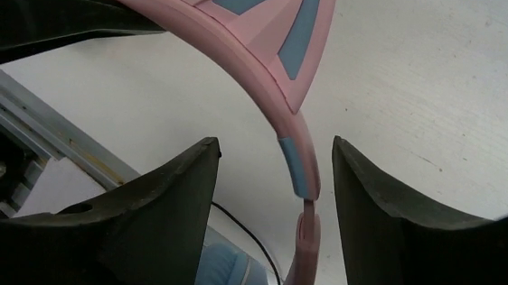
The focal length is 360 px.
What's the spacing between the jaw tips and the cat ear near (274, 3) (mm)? Something like 63mm.
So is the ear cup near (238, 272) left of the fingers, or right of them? Should be left.
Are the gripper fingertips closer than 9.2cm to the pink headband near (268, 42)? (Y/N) Y
